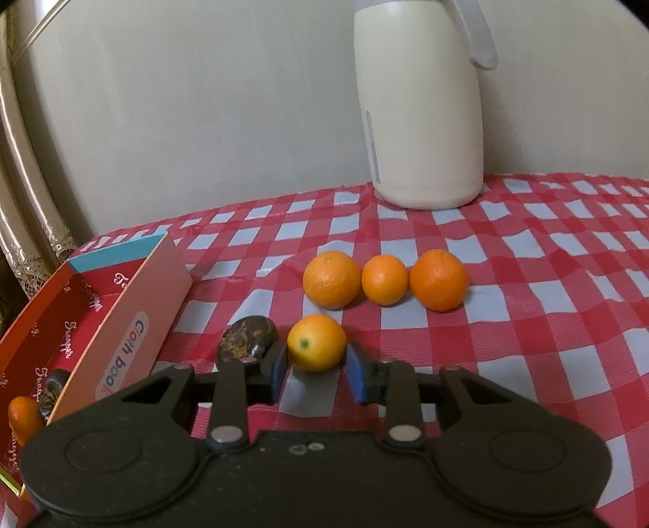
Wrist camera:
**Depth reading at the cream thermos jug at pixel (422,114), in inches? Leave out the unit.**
8.9

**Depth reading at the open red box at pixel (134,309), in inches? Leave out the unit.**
7.1

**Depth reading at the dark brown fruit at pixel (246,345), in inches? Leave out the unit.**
6.3

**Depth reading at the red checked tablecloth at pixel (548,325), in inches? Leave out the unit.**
5.7

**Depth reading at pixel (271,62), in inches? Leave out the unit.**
12.8

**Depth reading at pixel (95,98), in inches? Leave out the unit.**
14.3

